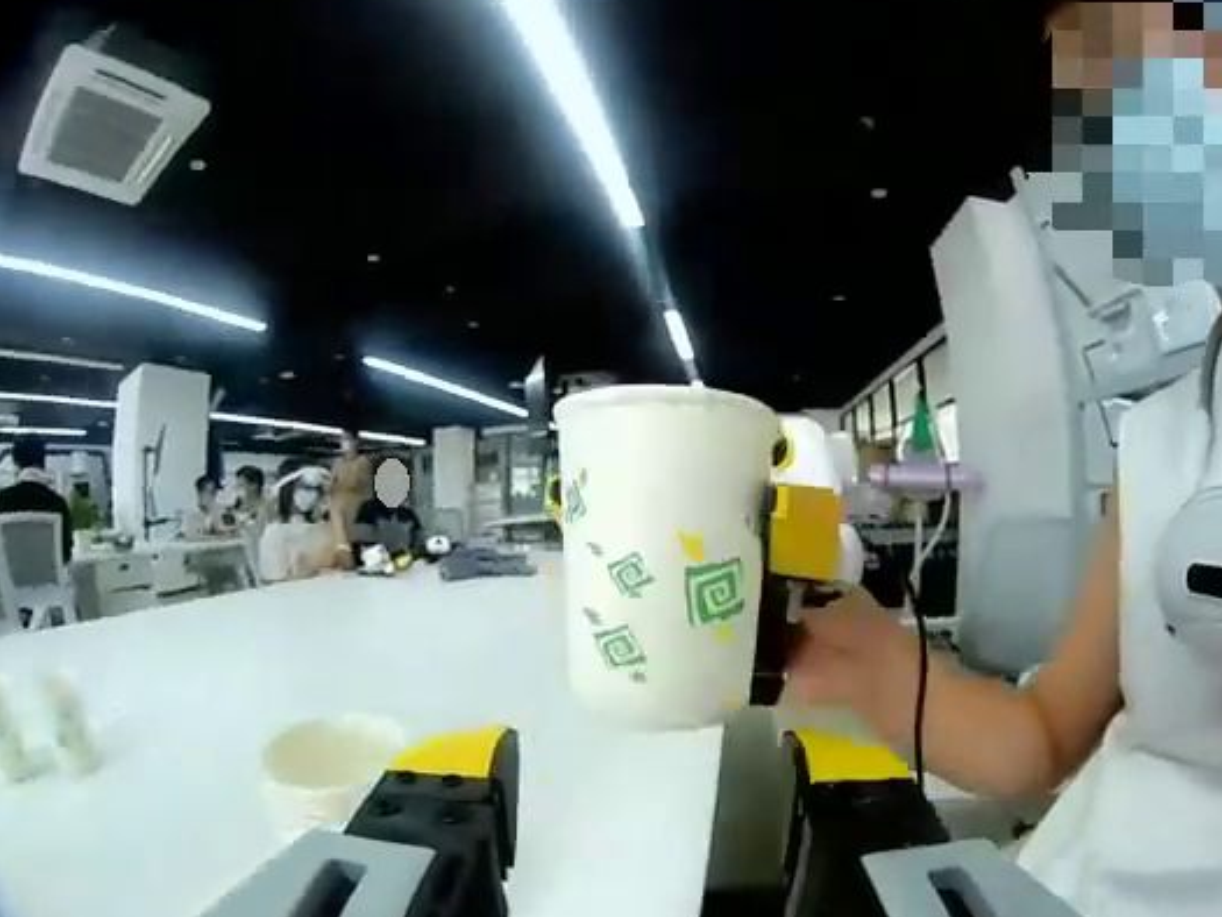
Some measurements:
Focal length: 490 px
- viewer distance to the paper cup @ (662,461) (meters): 0.106
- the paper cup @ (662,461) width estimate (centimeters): 4.9
